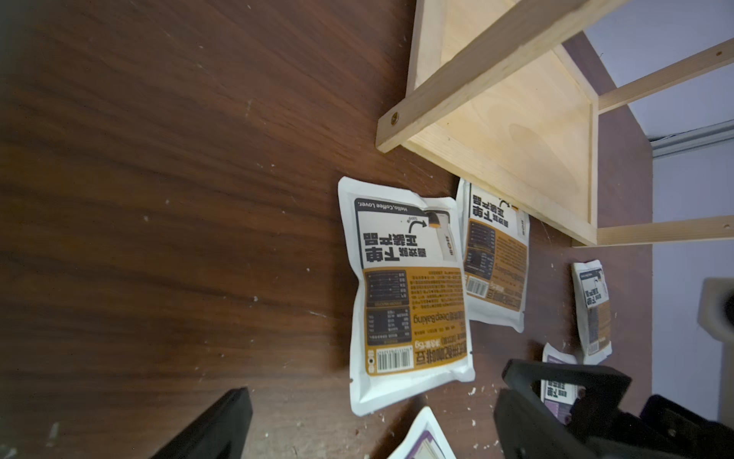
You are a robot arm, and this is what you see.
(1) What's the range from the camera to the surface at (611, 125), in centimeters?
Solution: It's roughly 41.8 cm from the lens.
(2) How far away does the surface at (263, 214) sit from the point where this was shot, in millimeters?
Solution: Roughly 130 mm.
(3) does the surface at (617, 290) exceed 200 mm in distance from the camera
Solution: yes
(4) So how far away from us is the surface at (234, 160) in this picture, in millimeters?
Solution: Maybe 124 mm.
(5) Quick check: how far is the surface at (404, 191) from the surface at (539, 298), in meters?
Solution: Approximately 0.206 m.
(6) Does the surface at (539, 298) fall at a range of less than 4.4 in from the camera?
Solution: no
